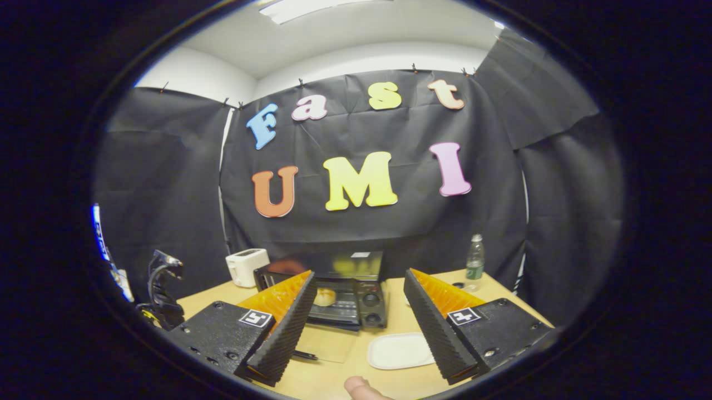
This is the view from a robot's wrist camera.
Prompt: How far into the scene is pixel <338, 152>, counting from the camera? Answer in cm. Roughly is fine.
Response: 90

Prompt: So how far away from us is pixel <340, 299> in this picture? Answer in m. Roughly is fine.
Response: 0.48

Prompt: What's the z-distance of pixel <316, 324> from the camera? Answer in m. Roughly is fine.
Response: 0.37

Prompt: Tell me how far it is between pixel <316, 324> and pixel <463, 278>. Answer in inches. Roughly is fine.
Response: 21

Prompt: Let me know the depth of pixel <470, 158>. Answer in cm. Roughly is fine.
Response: 75

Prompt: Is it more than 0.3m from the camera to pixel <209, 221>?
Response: Yes.

